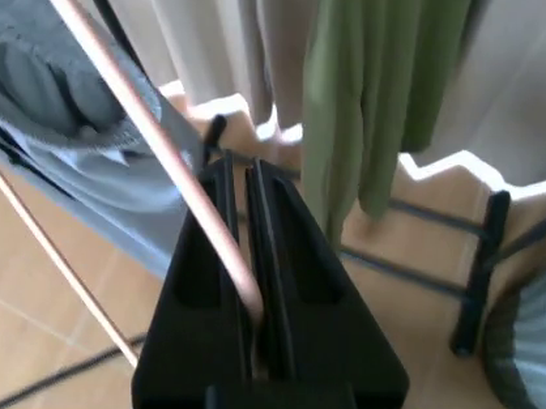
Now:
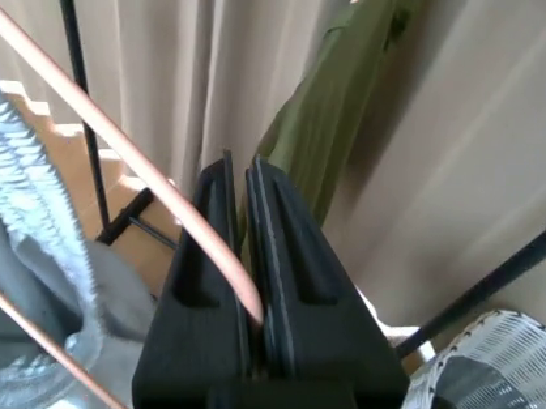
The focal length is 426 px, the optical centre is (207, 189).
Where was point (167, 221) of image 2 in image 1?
[250, 142]
